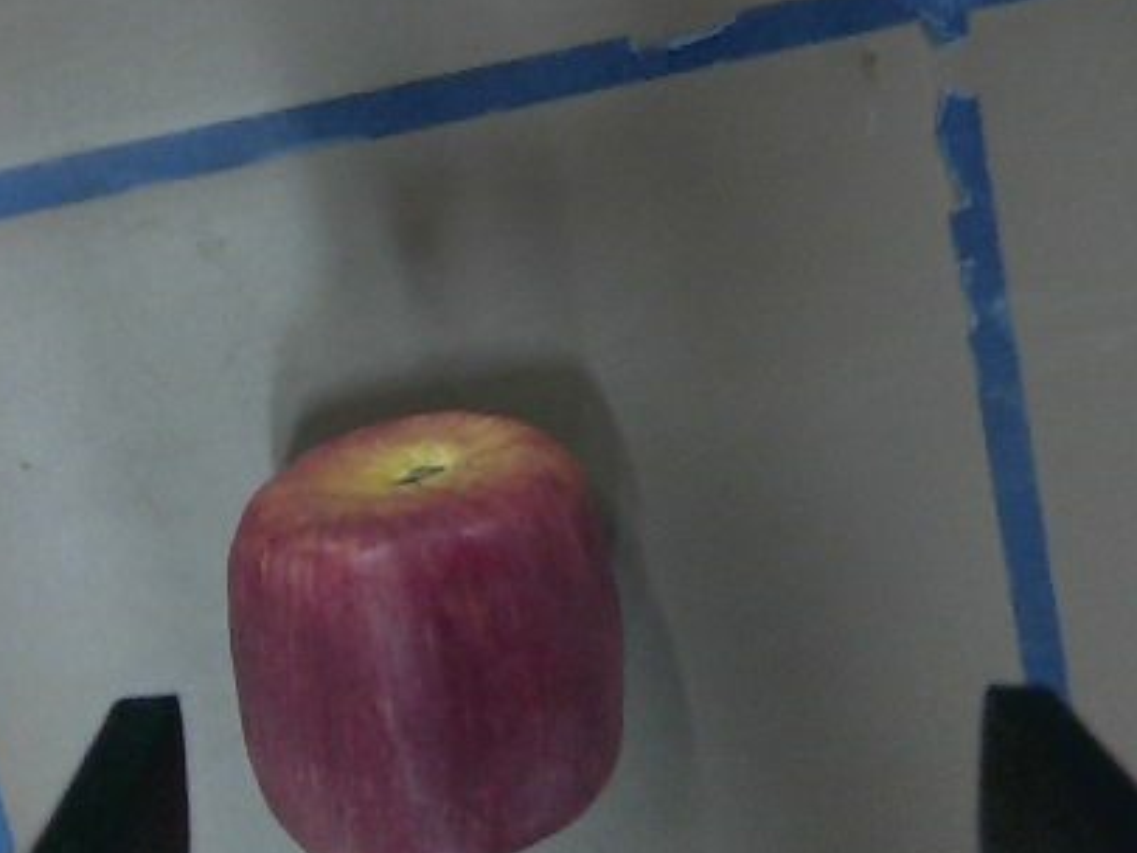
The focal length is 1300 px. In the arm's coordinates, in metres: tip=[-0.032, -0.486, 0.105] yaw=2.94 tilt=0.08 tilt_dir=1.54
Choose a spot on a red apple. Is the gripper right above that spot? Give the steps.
Red apple: pixel (425, 618)
Where the gripper would land: (541, 522)
Offset right in the picture ≈ -0.019 m
Offset up in the picture ≈ -0.011 m
Picture right, in the arm's axes = (cos(yaw), sin(yaw)) = (cos(2.94), sin(2.94)) = (-0.980, 0.200)
Picture up, in the arm's axes = (-sin(yaw), cos(yaw)) = (-0.200, -0.980)
Move = offset right × picture right + offset up × picture up = -0.019 × (-0.980, 0.200) + (-0.011) × (-0.200, -0.980) = (0.021, 0.007) m
Target = tip + move = (-0.032, -0.486) + (0.021, 0.007) = (-0.011, -0.479) m
Distance to move = √(0.021² + 0.007²) = 0.022 m
Lined up (within 0.02 m)? 0.022 ≥ 0.02, so no
